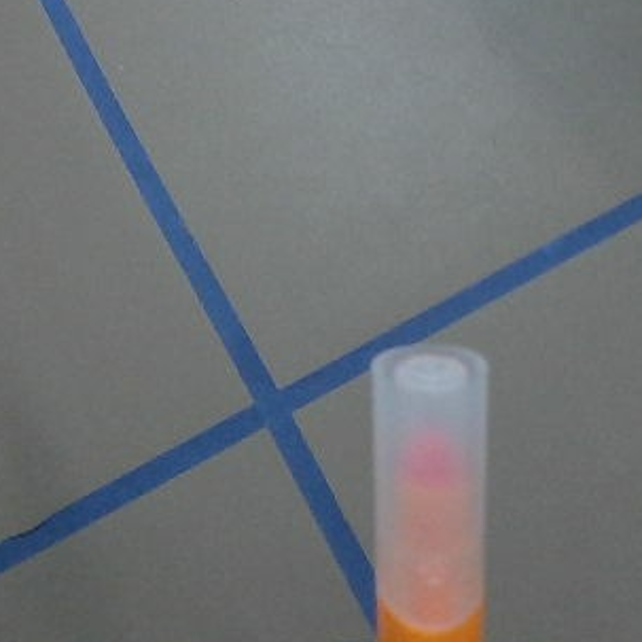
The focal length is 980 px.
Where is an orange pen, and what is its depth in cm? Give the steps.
Pixel: (429, 386)
Opposite edges: (378, 513), (484, 513)
Size in the image = 484 - 378 = 106 px
Real size: about 1.6 cm
Depth = focal length * real size / size in the image = 980 * 1.6 / 106 = 14.8 cm
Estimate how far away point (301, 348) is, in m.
0.381
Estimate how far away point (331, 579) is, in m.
0.343
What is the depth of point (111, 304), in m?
0.393
